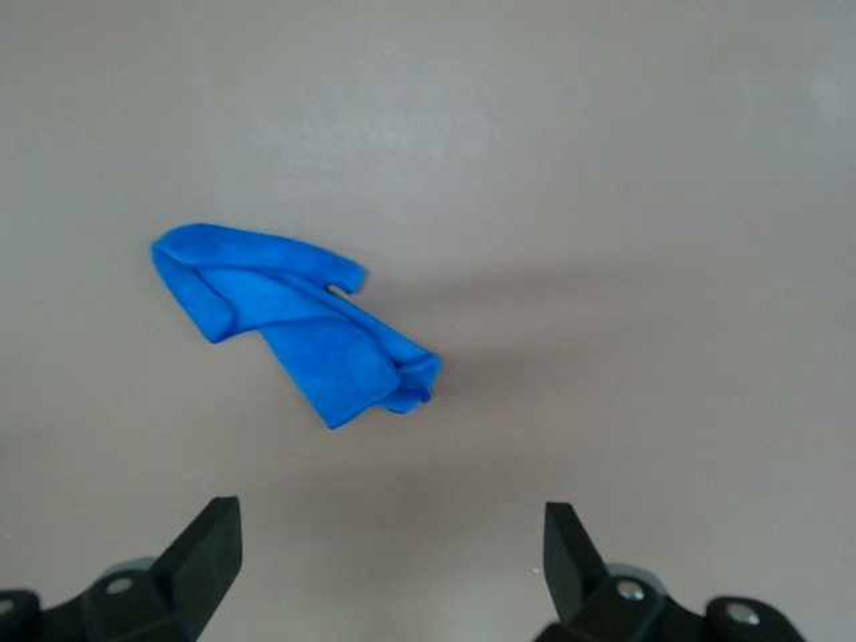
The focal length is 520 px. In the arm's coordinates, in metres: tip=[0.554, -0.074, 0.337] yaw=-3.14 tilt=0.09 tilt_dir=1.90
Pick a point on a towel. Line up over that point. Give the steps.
Towel: at (238, 281)
Where the gripper would land: (406, 315)
Offset right in the picture ~ -0.152 m
Offset up in the picture ~ 0.037 m
Picture right, in the arm's axes = (cos(yaw), sin(yaw)) = (cos(-3.14), sin(-3.14)) = (-1.000, -0.002)
Picture up, in the arm's axes = (-sin(yaw), cos(yaw)) = (0.002, -1.000)
Move = offset right * picture right + offset up * picture up = -0.152 * (-1.000, -0.002) + 0.037 * (0.002, -1.000) = (0.152, -0.037) m
Target = tip + move = (0.554, -0.074) + (0.152, -0.037) = (0.706, -0.111) m
Length of the move = sqrt(0.152**2 + (-0.037)**2) = 0.156 m
Lined up to begin with (within 0.02 m)? 0.156 >= 0.02, so no
